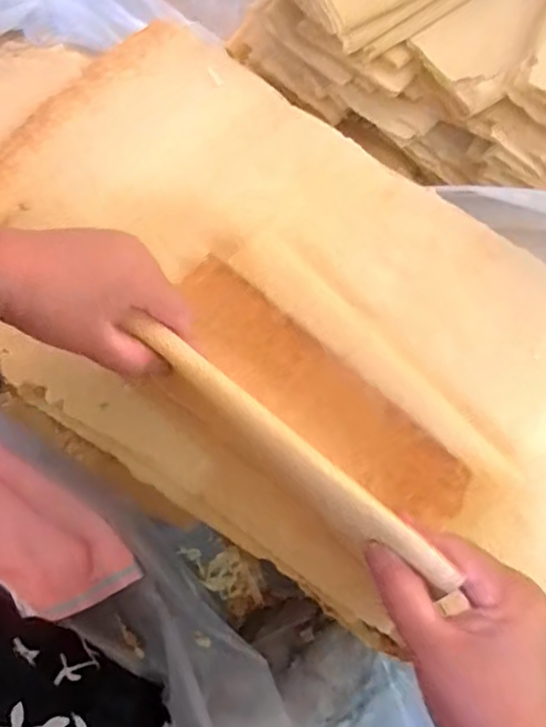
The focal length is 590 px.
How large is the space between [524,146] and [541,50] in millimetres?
79

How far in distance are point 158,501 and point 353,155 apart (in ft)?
1.138

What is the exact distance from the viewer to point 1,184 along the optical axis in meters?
0.458

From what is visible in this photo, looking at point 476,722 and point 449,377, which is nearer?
point 476,722

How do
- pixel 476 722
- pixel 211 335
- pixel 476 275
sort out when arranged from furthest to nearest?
pixel 476 275, pixel 211 335, pixel 476 722

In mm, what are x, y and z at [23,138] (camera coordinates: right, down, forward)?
(-208, -187, 470)

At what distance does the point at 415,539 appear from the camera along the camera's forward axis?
1.049 feet

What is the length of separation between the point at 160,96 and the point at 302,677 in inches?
19.75

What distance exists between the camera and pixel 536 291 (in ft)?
1.592

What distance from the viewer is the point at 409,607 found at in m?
0.308

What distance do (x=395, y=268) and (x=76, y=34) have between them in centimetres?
39.6

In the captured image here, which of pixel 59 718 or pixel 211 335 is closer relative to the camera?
pixel 59 718

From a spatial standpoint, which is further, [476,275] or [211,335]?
[476,275]

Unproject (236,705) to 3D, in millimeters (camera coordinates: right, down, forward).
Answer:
(-30, 272, 461)

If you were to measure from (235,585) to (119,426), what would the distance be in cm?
22.3

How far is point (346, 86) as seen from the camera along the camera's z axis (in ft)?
1.851

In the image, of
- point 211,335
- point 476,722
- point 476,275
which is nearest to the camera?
point 476,722

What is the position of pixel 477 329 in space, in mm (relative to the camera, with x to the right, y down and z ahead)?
(156, -26, 469)

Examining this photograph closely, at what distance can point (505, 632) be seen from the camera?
293mm

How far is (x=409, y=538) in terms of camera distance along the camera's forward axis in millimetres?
321

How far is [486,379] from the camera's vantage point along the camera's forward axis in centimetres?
45.3

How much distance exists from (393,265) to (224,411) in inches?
8.49

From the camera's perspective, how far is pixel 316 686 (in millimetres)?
477
